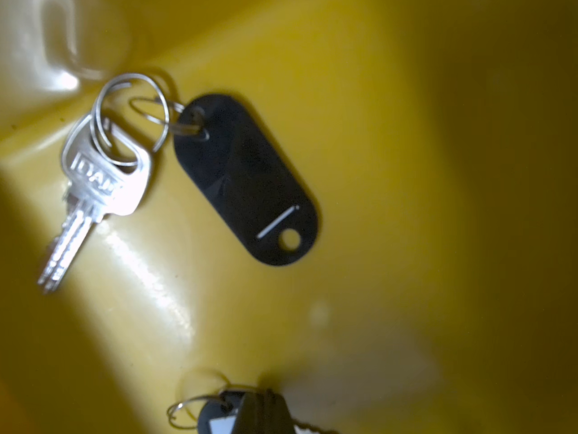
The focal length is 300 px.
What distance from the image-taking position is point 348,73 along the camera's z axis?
82mm

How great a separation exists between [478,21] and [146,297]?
114 mm

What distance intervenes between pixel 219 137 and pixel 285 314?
5.3 cm

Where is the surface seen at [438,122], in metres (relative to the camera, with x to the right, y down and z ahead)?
(0.040, -0.023, 0.087)

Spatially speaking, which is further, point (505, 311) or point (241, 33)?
point (505, 311)

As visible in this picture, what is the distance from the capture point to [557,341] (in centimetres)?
10.4

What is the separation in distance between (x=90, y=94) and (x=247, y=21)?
0.146 ft

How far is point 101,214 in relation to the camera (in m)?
0.082

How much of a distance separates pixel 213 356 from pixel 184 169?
5.6 centimetres

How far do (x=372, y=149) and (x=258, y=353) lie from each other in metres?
0.067

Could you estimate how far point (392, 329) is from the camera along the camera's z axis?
98 millimetres

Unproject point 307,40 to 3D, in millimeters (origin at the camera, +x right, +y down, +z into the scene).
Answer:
(4, -41, 80)

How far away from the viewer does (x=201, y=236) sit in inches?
3.41

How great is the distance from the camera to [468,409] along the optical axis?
4.18 inches

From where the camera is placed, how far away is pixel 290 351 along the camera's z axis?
3.77 inches

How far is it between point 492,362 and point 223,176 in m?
0.102

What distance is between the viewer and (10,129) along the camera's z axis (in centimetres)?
7.4

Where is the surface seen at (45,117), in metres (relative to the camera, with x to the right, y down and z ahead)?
(-0.065, -0.025, 0.076)

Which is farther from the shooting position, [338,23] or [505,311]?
[505,311]

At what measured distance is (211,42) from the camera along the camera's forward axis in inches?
3.04
